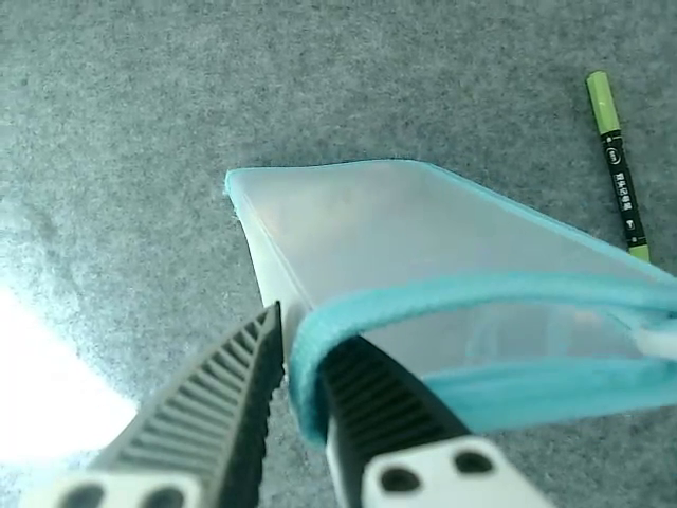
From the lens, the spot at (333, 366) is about 107 millimeters away.
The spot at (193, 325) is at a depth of 293 millimeters.
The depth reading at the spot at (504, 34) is 303 millimeters.
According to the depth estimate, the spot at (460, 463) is 77 millimeters from the camera.
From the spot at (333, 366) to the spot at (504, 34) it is 277 millimeters.
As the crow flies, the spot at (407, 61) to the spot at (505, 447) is 243 millimeters.
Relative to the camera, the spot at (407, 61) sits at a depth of 304 millimeters.
